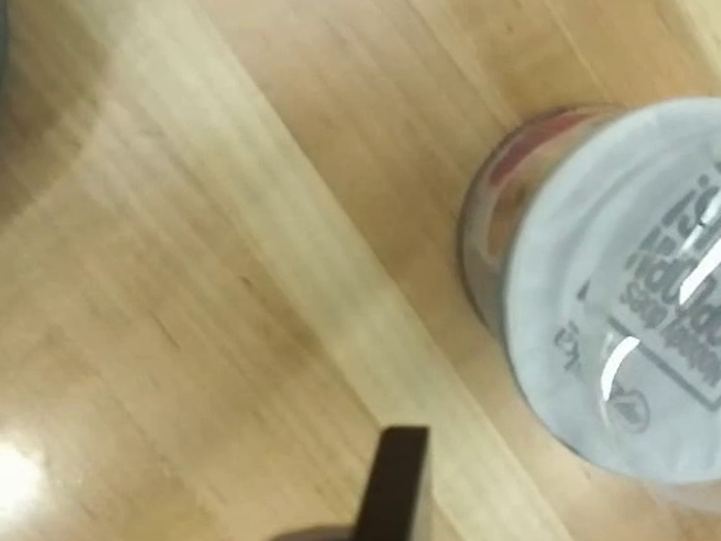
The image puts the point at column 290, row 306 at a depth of 0.281 metres.
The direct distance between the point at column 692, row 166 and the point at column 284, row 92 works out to 0.131 metres.
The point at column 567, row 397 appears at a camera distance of 0.180 metres.
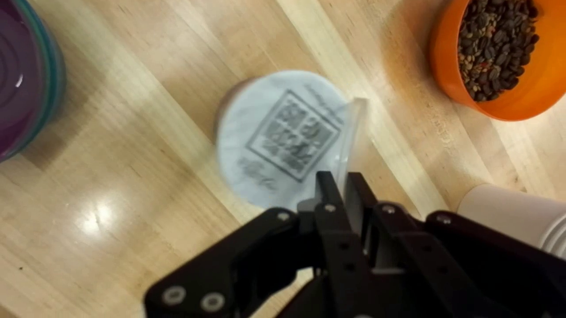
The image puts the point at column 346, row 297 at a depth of 0.073 metres.
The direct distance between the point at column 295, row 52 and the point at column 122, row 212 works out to 0.182 metres.
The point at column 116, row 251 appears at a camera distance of 0.256 metres.
